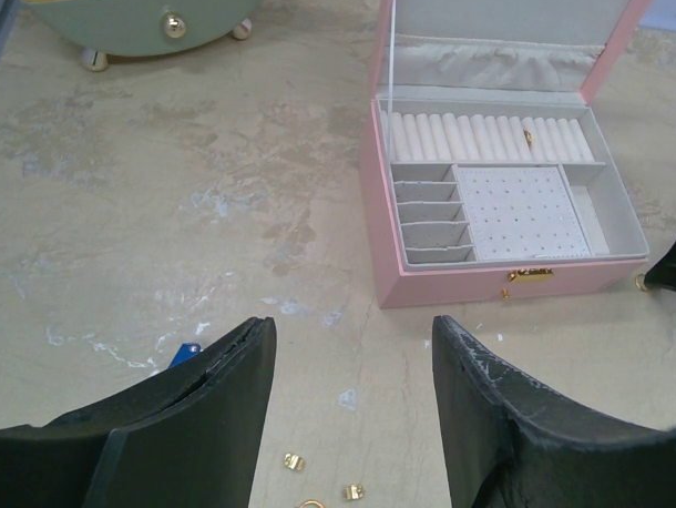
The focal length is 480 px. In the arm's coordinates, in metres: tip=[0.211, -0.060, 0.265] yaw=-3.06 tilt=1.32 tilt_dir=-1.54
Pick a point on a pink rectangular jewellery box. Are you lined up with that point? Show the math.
Pink rectangular jewellery box: at (502, 220)
Where the gripper would land if lowered vertically: (304, 430)
Error right in the image ≈ 0.151 m
Error up in the image ≈ 0.162 m
Image right, in the arm's axes = (cos(yaw), sin(yaw)) = (cos(-3.06), sin(-3.06)) = (-0.997, -0.082)
Image up, in the arm's axes = (-sin(yaw), cos(yaw)) = (0.082, -0.997)
Move = error right · image right + error up · image up = 0.151 · (-0.997, -0.082) + 0.162 · (0.082, -0.997) = (-0.137, -0.174) m
Target = tip + move = (0.211, -0.060) + (-0.137, -0.174) = (0.074, -0.234) m
Distance to move = √((-0.137)² + (-0.174)²) = 0.221 m
Lined up (within 0.02 m)? 0.221 ≥ 0.02, so no
